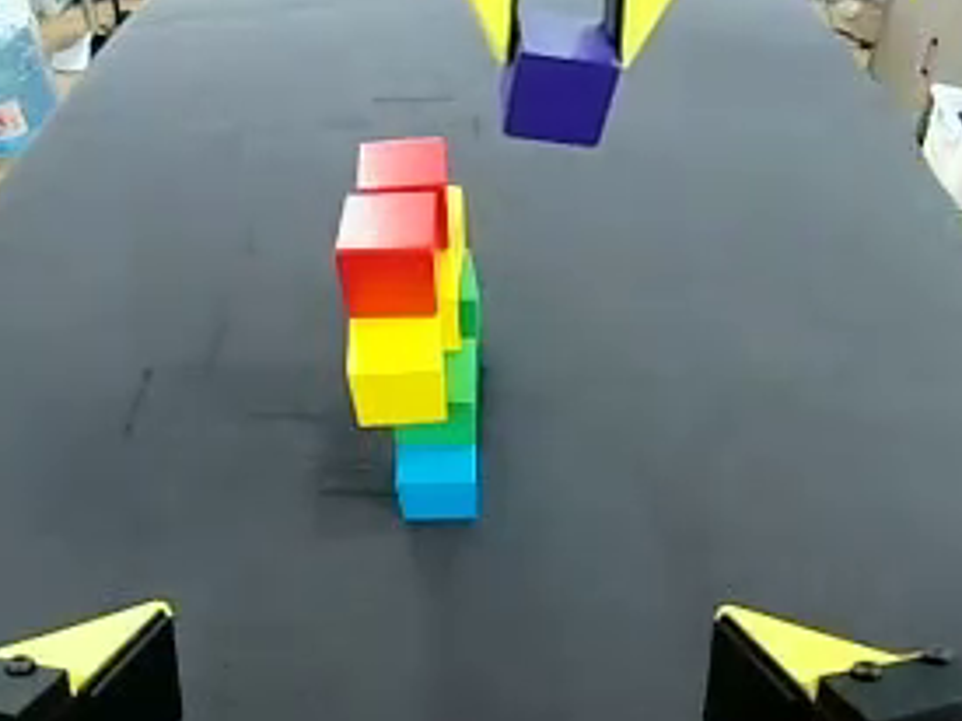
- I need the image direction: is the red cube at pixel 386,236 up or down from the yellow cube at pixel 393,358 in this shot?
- up
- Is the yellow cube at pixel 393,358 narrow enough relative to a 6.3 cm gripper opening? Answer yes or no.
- yes
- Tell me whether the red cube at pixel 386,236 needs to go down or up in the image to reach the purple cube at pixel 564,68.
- up
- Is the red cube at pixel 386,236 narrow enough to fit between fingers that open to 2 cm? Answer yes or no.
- no
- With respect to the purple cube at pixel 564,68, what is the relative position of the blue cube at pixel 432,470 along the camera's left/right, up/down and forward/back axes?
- left 4 cm; down 13 cm; forward 7 cm
